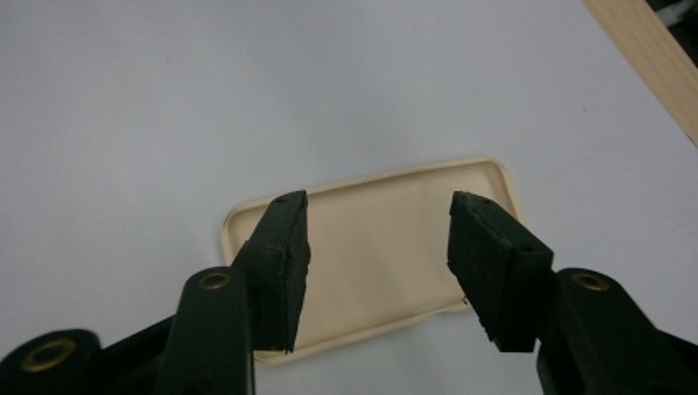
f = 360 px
Comparing the spot at pixel column 203, row 33 with the spot at pixel column 61, row 293, the nearer to the camera is the spot at pixel column 61, row 293.
The straight-line distance between the spot at pixel column 191, row 112 and the spot at pixel column 203, row 33 is 5.2 cm.
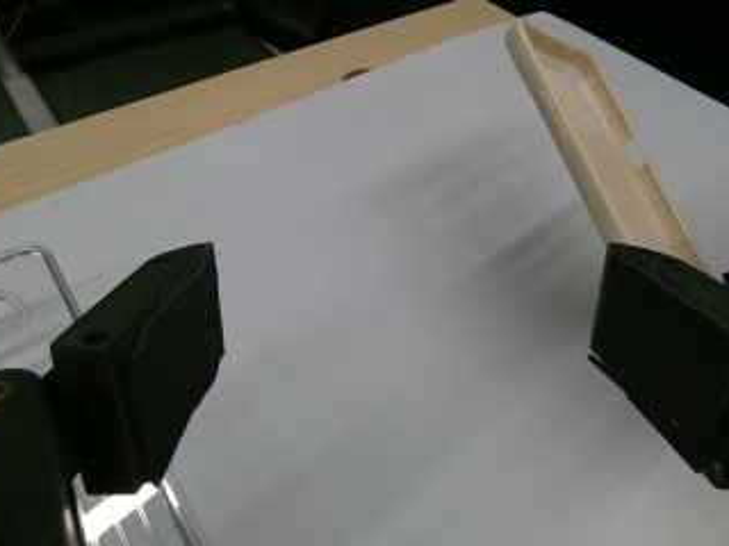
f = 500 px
Comparing the spot at pixel column 265, row 310 with the spot at pixel column 58, row 89, the nearer to the camera is the spot at pixel column 265, row 310.
The straight-line distance between the spot at pixel column 144, row 374 and the spot at pixel column 119, row 401 is 0.5 cm.
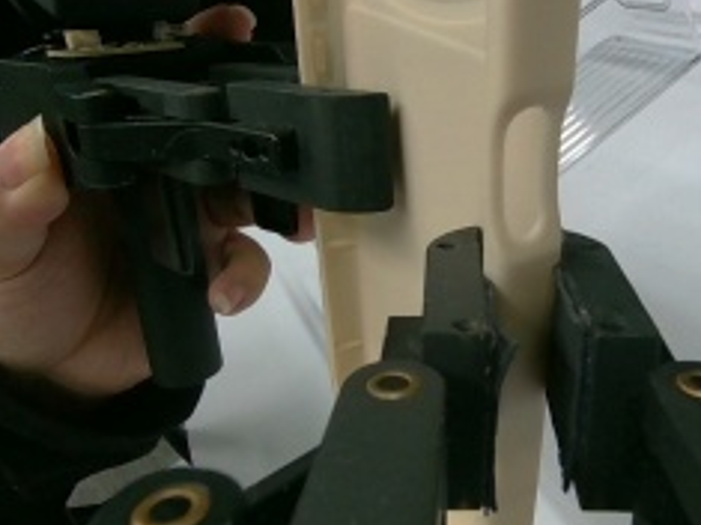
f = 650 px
Comparing the spot at pixel column 49, row 371 with the spot at pixel column 410, row 287, the nearer to the camera is the spot at pixel column 410, row 287.
The straight-line distance between the spot at pixel column 49, row 162 and the spot at pixel column 246, row 472 is 20.9 cm.
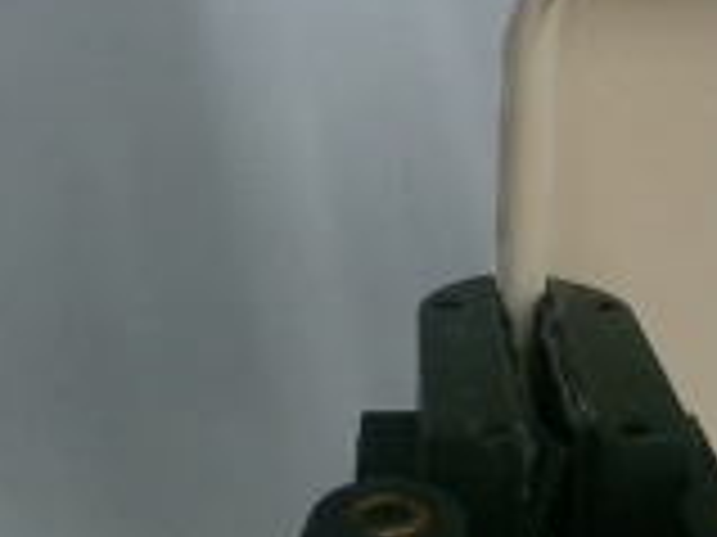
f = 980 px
Comparing the spot at pixel column 656, row 87 with the spot at pixel column 42, row 254, the nearer to the camera is the spot at pixel column 656, row 87.
The straight-line distance between the spot at pixel column 42, row 254 and the spot at pixel column 701, row 205 is 12.4 cm.
